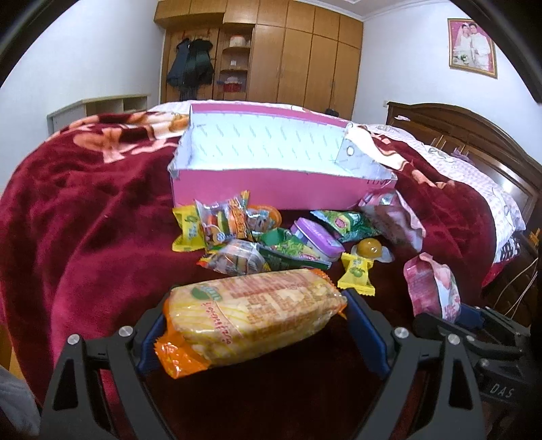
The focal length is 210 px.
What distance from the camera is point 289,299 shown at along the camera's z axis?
9.0cm

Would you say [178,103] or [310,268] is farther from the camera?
[178,103]

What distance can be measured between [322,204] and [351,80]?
3302 mm

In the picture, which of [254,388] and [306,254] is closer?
[254,388]

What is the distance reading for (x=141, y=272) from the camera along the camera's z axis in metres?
0.143

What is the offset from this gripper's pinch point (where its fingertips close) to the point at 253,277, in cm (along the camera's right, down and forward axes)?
(-0.4, -1.1, -2.6)

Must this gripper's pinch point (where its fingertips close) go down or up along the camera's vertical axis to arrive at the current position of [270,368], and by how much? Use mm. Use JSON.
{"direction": "down", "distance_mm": 47}

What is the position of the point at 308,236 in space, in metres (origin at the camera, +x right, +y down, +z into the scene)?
(0.040, 0.004, 0.175)

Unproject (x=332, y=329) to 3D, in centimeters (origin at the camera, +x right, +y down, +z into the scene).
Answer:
(4.8, 6.7, 12.5)

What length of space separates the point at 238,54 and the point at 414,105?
2.583 meters

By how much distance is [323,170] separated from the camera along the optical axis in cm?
34.3

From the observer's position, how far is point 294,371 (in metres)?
0.102

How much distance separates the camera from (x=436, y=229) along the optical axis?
0.215 m

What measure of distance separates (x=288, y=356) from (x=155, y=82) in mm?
3646

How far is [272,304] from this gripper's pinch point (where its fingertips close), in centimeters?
4.5

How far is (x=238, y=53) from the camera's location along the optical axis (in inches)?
90.96

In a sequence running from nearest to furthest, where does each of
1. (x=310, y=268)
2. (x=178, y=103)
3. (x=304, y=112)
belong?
(x=310, y=268) → (x=304, y=112) → (x=178, y=103)

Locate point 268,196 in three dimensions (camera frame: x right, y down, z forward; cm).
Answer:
(0.7, -3.6, 21.0)

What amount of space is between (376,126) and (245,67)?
234.1 centimetres

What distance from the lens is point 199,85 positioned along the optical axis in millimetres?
2591

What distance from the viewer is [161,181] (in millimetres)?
236

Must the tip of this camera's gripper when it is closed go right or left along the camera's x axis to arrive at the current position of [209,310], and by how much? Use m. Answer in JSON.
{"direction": "left", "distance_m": 0.021}

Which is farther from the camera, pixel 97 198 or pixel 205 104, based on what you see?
pixel 205 104

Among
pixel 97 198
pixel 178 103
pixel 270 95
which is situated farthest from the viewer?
pixel 270 95

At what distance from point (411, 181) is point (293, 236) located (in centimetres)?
28.4

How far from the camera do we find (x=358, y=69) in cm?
217.8

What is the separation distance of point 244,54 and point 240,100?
843 mm
